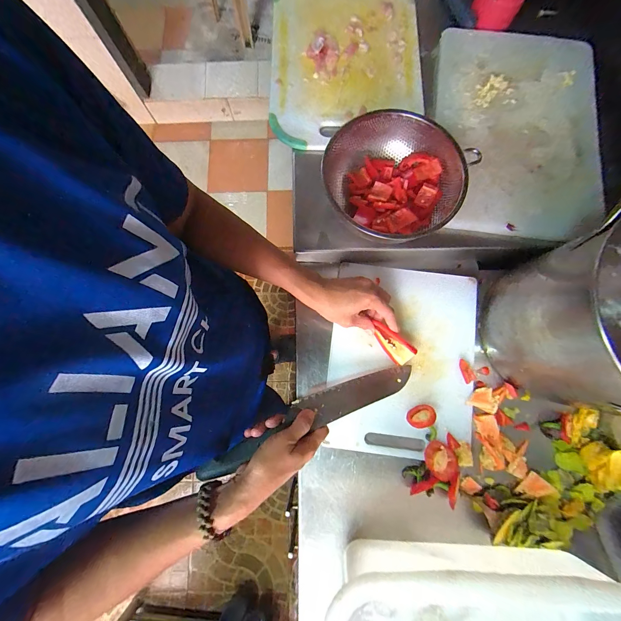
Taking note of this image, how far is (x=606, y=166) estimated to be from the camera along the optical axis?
452mm

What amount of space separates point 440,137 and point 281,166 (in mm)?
1110

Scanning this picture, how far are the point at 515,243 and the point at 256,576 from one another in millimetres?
1379

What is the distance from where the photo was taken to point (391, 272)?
0.443m

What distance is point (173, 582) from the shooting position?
1070mm

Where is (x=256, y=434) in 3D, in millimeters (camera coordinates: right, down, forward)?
(-64, 148, 335)

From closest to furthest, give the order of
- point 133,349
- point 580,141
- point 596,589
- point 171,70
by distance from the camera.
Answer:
1. point 133,349
2. point 596,589
3. point 580,141
4. point 171,70

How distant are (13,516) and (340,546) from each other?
1.253 ft

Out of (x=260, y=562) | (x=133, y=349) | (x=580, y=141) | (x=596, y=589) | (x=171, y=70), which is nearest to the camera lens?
(x=133, y=349)

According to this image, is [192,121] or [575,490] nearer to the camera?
[575,490]

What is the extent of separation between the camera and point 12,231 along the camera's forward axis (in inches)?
5.26

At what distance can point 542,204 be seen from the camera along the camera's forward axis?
0.419 metres

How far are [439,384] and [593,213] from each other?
33.3 centimetres

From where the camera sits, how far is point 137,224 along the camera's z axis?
0.618 feet

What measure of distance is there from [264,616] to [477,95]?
5.267ft

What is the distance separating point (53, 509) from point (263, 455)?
17.8 cm

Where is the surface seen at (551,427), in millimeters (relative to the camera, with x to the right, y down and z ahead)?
(342, 165, 399)

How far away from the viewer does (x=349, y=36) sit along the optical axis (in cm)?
48.0

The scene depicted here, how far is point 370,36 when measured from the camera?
481mm

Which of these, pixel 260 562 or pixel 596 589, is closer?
pixel 596 589

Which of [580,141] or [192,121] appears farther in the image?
[192,121]

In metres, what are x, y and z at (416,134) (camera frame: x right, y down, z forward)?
(0.151, -0.251, 0.402)

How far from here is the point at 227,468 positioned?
1.061ft
